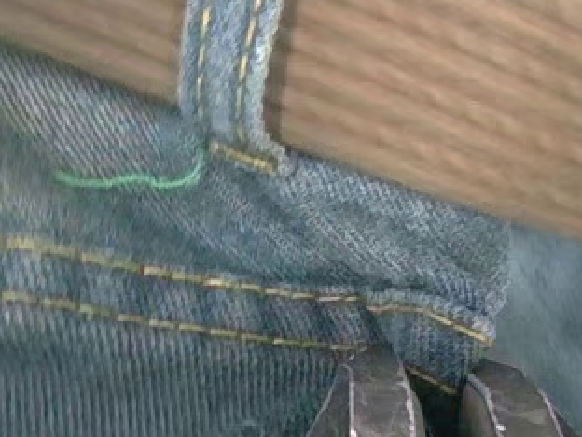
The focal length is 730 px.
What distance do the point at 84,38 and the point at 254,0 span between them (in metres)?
0.020

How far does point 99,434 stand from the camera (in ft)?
0.295

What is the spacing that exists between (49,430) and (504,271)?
0.059 meters

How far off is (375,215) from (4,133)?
45mm

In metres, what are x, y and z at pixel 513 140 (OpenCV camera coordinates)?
(0.027, -0.009, 0.086)

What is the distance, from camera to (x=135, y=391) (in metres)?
0.092

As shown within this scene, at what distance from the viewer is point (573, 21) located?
0.082 metres

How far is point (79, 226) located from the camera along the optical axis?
0.094m

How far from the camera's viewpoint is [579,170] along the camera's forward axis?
8.7 centimetres

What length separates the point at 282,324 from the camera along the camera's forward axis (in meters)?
0.096

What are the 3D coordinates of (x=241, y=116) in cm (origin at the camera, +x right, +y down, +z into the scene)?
(-0.5, -1.1, 8.7)

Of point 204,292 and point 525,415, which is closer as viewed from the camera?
point 525,415

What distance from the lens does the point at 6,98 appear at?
0.091 meters

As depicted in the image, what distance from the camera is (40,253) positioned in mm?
92

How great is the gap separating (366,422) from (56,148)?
5.0 centimetres

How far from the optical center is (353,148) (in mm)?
89

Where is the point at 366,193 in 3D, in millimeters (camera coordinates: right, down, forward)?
(10, -3, 91)

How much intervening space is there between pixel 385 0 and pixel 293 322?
0.041 meters

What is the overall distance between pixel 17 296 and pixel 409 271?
0.047 m
